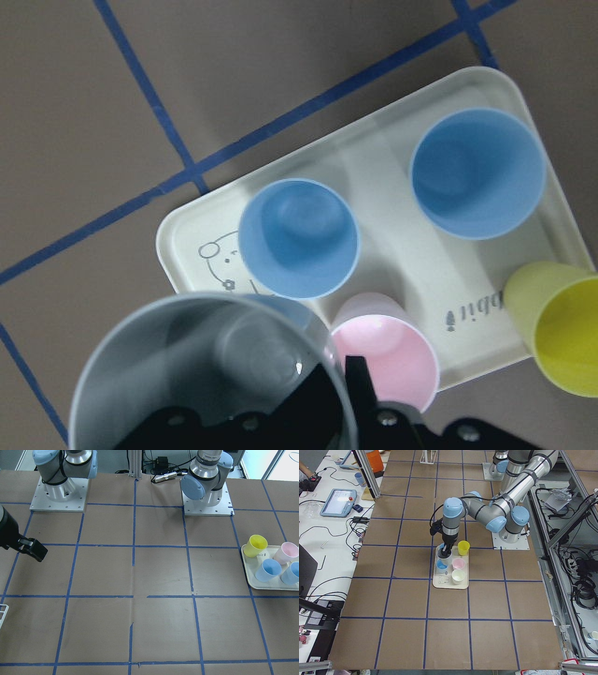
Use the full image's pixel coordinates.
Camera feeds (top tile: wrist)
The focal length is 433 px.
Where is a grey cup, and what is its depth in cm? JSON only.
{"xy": [188, 376], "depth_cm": 18.4}
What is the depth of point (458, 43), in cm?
32.0
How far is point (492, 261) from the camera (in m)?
0.34
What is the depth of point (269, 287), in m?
0.27
